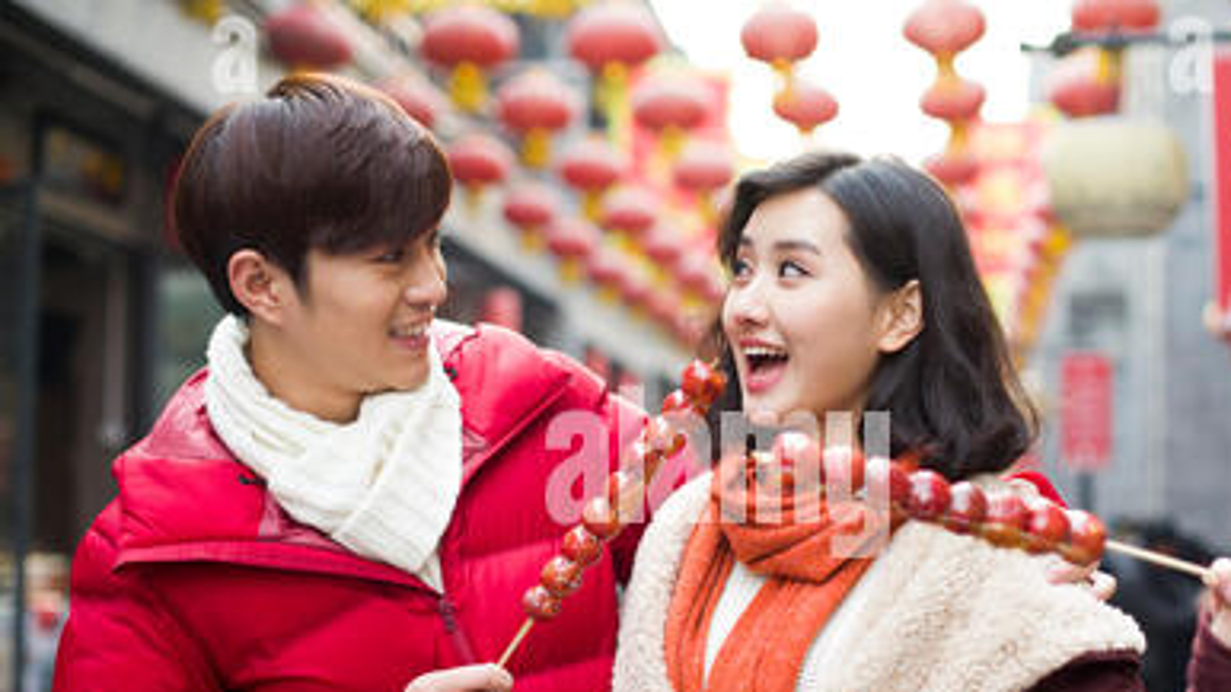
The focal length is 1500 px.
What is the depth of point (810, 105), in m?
7.500
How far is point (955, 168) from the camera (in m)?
9.219
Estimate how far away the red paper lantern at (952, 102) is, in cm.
789.8
